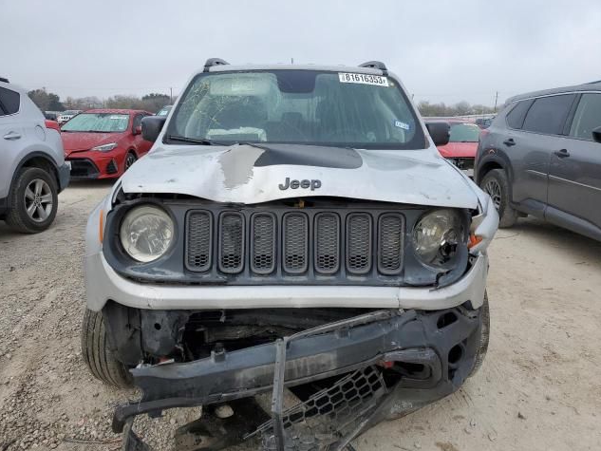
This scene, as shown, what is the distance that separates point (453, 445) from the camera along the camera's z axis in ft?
8.01

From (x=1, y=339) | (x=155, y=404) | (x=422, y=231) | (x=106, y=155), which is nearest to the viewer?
(x=155, y=404)

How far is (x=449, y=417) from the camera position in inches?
105

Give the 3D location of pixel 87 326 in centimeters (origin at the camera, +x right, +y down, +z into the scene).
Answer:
(-112, 53, 255)

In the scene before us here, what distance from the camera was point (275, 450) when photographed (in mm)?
1849

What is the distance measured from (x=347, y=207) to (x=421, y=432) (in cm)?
131

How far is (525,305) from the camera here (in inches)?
162

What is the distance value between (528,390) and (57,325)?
323cm

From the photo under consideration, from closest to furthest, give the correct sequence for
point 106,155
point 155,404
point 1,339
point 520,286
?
point 155,404 → point 1,339 → point 520,286 → point 106,155

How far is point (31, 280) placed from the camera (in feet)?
14.6

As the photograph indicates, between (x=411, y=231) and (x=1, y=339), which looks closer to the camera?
(x=411, y=231)

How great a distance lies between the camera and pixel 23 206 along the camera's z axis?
5.84m

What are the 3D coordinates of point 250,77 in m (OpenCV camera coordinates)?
(-0.36, -1.06, 3.46)

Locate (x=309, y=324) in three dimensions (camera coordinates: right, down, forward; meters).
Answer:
(0.04, 0.44, 2.16)

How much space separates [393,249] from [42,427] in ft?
6.56

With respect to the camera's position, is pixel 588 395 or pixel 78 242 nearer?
pixel 588 395

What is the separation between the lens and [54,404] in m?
2.67

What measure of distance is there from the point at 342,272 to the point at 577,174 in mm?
4009

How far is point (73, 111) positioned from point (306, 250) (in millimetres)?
40022

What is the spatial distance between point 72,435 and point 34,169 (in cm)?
456

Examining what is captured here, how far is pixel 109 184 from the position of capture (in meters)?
10.4

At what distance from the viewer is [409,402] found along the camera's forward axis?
2199 millimetres

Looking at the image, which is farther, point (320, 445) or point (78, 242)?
point (78, 242)
